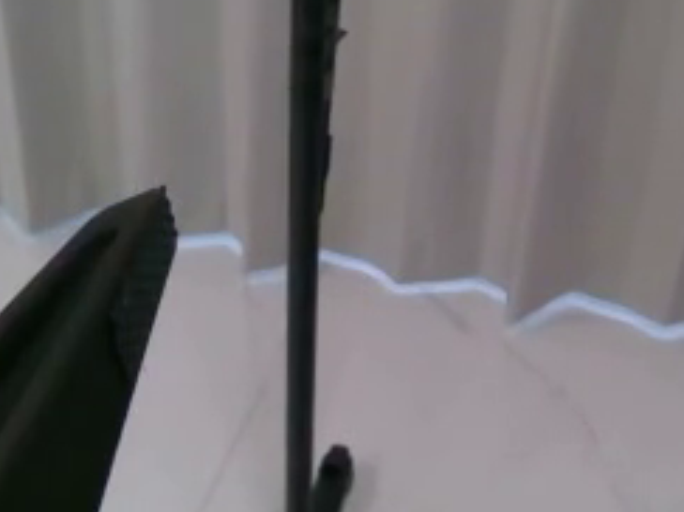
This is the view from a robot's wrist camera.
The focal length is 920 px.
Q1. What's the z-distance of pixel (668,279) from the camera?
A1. 4.4 feet

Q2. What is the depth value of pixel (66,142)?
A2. 4.8 feet

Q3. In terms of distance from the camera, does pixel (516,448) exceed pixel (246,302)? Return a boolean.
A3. false

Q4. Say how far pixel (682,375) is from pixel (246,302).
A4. 2.1 feet

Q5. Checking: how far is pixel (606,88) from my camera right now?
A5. 4.1 feet

